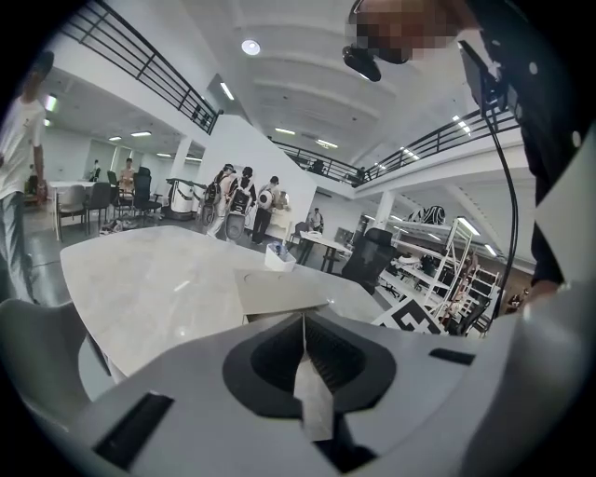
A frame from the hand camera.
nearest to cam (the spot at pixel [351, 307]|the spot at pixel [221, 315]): The spot at pixel [221, 315].
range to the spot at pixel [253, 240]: 11 ft.
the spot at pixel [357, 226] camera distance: 18 ft.
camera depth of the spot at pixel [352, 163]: 22 ft.
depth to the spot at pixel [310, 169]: 17 ft.
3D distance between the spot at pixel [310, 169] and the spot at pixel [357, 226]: 10 ft.
